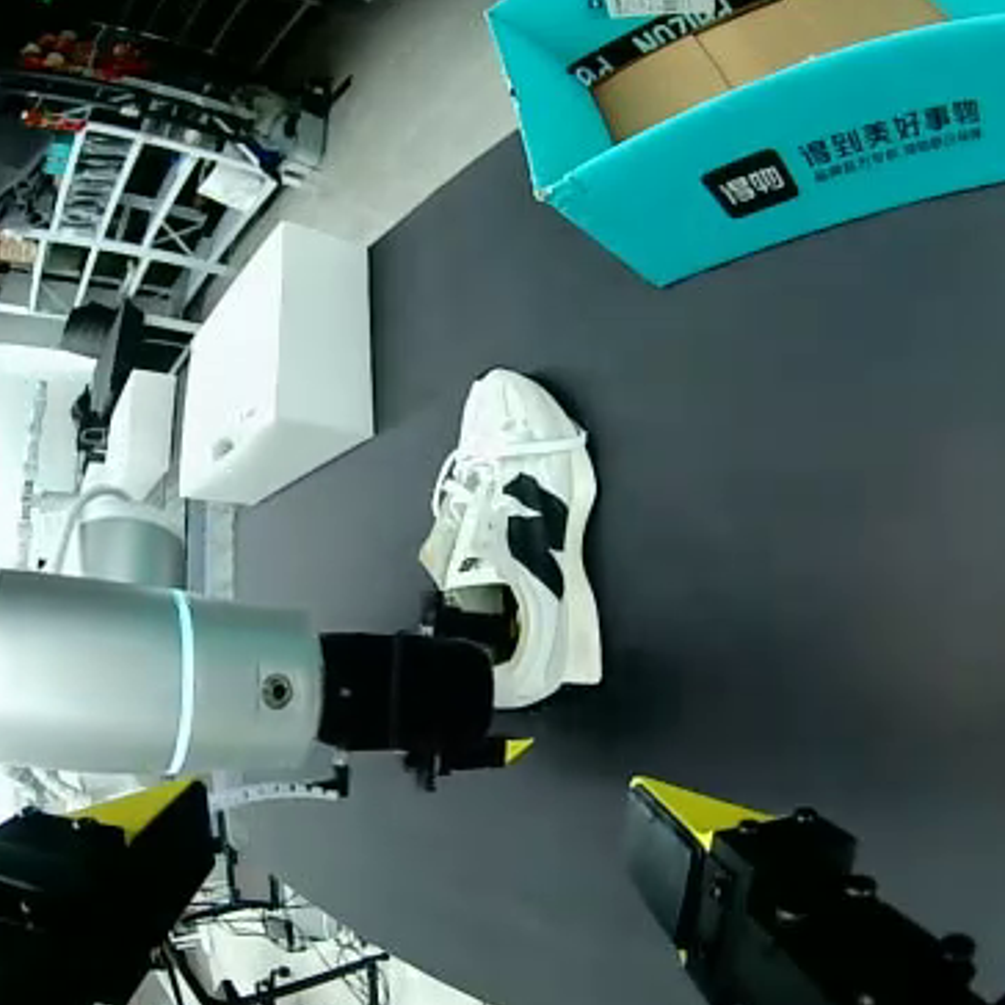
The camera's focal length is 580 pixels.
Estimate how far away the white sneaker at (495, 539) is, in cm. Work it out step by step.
Actual span ~ 12.7 cm
Endpoints: (426, 542), (583, 537)
Span in the image = sqrt((583 - 426)**2 + (542 - 537)**2) = 157 px
Distance from the camera = focal length * actual span / span in the image = 580 * 12.7 / 157 = 46.9 cm
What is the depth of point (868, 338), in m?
0.276
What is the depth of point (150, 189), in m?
3.354
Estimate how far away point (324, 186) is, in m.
2.626
